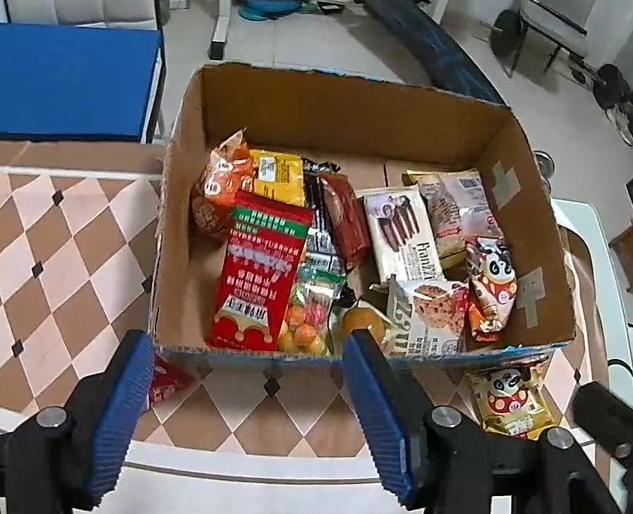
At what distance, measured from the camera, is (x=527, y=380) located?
347mm

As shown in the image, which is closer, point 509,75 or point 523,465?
point 523,465

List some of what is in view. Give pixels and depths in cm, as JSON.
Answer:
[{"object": "yellow panda-print packet", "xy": [513, 400], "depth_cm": 34.1}, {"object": "blue cushion", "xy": [63, 83], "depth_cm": 64.5}, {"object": "tablecloth", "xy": [16, 256], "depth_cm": 33.1}, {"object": "open cardboard box", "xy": [350, 109], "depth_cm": 39.6}, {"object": "small red packet", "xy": [169, 384], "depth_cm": 31.5}]

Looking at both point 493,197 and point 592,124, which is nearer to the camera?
point 493,197

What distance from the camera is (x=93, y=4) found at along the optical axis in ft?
2.155

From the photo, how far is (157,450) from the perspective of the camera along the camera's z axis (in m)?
0.290

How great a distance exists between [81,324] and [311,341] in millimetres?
199

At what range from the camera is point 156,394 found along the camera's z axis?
309 mm

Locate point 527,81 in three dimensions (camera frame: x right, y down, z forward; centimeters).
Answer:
(138.3, -106.0, 225.5)

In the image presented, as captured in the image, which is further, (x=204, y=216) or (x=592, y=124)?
(x=592, y=124)

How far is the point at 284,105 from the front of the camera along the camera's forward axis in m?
0.386

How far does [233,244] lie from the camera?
296 millimetres

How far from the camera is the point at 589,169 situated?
78.41 inches

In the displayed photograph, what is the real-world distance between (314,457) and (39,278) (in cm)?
29.3

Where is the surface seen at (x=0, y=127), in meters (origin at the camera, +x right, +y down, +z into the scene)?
(-0.588, -0.242, 0.598)

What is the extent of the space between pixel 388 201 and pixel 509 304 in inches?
6.04

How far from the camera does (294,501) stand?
0.975 ft

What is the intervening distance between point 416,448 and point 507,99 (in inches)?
96.89
